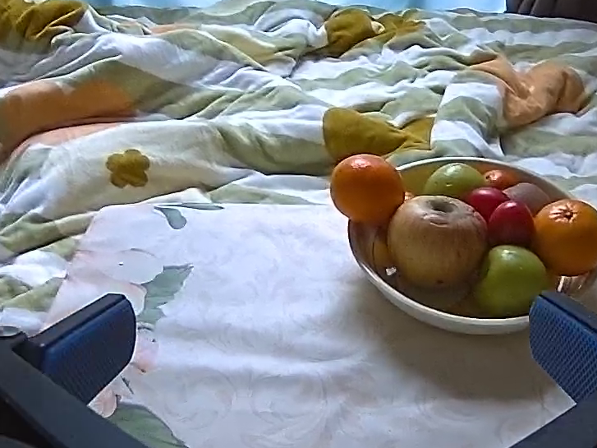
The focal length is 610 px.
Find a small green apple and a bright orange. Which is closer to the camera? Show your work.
Small green apple: pixel (509, 281), depth ≈ 38.4 cm
Bright orange: pixel (366, 187), depth ≈ 43.2 cm
Depths: 38.4 < 43.2
Closer to the camera: small green apple
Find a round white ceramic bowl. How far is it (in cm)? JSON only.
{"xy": [439, 312], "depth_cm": 37.7}
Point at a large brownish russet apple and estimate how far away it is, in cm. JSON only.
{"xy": [436, 239], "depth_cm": 39.7}
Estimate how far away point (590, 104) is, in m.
1.039
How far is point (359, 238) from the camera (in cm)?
44.1
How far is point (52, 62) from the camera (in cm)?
100.0
